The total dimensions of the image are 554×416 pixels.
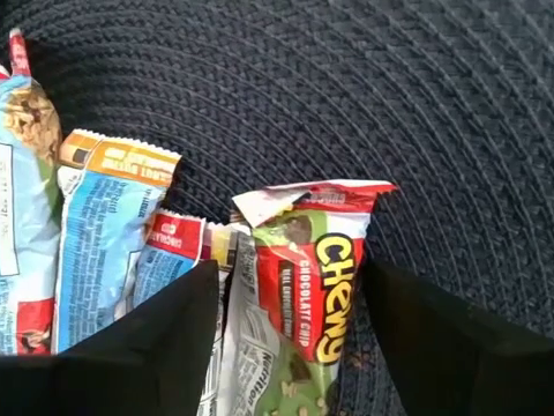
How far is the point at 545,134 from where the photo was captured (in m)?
0.090

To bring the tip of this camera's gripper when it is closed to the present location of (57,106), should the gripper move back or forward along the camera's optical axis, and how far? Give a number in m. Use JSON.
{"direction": "forward", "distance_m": 0.024}

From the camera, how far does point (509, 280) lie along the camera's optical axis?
0.324ft

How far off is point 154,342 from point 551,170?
9.5 cm

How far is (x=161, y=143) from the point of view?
0.403 feet

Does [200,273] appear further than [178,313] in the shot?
Yes

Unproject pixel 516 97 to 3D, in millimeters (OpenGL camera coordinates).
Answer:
(56, 26, -90)

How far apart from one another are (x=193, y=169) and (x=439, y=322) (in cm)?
8.3

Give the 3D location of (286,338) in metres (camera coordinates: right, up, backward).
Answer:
(0.003, -0.037, -0.106)

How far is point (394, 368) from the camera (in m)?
0.090

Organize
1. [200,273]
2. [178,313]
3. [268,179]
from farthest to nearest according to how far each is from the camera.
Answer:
[268,179]
[200,273]
[178,313]

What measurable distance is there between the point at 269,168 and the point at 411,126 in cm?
4.1

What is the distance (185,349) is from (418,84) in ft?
0.272

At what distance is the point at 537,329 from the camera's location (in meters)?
0.100

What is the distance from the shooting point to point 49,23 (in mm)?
128

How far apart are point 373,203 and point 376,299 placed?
0.084 ft

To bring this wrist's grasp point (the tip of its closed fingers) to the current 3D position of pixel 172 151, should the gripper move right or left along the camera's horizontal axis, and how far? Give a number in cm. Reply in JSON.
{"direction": "left", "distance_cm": 4.0}

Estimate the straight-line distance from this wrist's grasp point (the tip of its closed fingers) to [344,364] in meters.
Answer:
0.037

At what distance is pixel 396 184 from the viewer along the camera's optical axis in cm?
10.3

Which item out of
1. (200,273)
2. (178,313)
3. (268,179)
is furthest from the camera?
(268,179)

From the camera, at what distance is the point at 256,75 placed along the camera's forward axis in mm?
109

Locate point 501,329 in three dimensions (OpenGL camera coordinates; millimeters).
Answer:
(38, -21, -66)

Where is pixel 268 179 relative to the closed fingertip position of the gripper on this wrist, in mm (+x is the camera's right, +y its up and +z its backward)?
(-8, 28, -5)

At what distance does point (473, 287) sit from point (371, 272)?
2.7 cm

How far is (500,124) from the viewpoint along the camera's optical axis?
0.302 ft

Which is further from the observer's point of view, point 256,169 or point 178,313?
point 256,169

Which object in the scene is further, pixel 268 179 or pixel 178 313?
pixel 268 179
